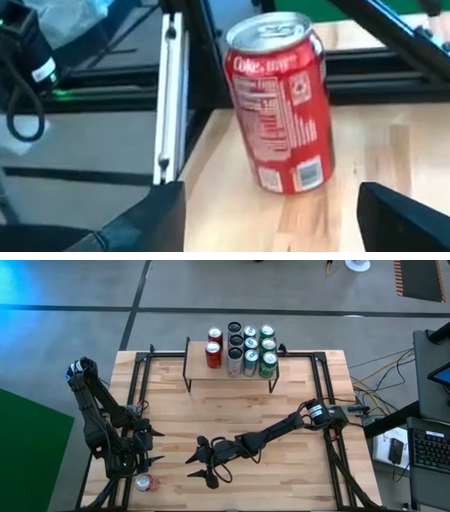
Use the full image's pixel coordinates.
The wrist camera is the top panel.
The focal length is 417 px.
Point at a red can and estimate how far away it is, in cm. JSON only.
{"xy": [280, 102], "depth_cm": 25.5}
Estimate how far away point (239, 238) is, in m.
0.29
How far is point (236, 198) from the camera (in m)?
0.32
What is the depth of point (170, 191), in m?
0.10
